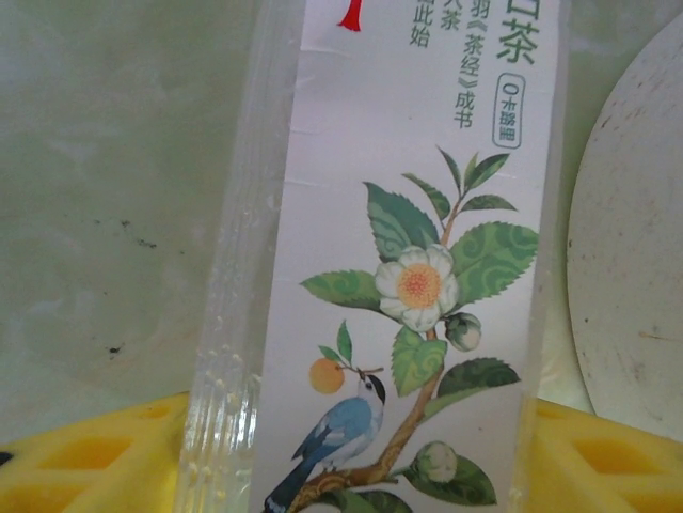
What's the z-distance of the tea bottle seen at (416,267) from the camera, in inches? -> about 2.5 inches
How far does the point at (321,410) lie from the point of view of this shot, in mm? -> about 61 millimeters
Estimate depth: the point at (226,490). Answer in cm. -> about 6.4 centimeters
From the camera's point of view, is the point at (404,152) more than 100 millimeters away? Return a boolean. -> false
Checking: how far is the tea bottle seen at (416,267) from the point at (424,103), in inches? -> about 1.0 inches
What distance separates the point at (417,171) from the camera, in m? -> about 0.064 meters
